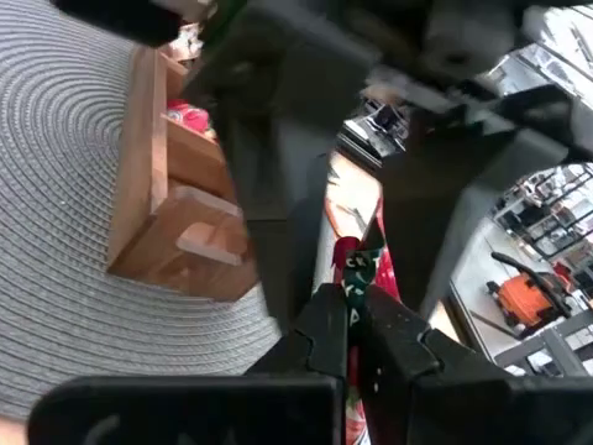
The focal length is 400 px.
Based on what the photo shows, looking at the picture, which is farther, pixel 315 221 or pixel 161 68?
pixel 161 68

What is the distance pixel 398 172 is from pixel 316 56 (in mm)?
72

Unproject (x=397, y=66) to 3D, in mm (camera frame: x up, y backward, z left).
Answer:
(46, -116, -30)

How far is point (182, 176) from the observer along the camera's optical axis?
26.3 centimetres

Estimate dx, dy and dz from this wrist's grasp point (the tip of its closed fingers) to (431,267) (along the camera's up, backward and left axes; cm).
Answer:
(0.4, -1.4, -2.8)

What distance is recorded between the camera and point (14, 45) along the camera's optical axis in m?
0.252

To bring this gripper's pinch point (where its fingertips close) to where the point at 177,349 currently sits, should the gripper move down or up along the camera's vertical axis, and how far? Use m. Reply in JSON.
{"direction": "down", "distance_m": 0.044}

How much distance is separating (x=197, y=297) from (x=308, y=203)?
5.85 inches

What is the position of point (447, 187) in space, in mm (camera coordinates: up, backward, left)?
(11, -127, -49)

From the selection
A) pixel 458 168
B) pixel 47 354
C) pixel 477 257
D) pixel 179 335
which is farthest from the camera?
pixel 477 257

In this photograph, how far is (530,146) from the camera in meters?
0.119

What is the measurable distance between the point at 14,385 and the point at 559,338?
2682 mm

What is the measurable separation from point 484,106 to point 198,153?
174 mm

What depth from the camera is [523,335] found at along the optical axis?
3.195 m

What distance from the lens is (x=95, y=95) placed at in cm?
27.6

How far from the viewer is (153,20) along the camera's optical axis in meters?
0.113

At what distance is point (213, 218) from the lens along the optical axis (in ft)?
0.611

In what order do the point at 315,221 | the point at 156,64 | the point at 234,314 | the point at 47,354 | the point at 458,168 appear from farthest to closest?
the point at 156,64 → the point at 234,314 → the point at 47,354 → the point at 458,168 → the point at 315,221

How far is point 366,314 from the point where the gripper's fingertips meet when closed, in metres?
0.026

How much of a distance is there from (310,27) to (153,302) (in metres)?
0.166

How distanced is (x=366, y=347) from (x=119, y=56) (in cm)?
33.4

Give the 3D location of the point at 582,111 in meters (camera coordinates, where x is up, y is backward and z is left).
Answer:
(0.036, -0.126, -0.093)

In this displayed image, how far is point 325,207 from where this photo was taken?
10.1 centimetres

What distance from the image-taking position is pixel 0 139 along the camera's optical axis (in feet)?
0.669

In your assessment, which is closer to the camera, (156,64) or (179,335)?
(179,335)

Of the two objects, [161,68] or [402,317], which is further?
[161,68]

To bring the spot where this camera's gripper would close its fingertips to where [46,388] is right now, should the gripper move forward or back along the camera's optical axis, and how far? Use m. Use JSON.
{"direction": "forward", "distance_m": 0.042}
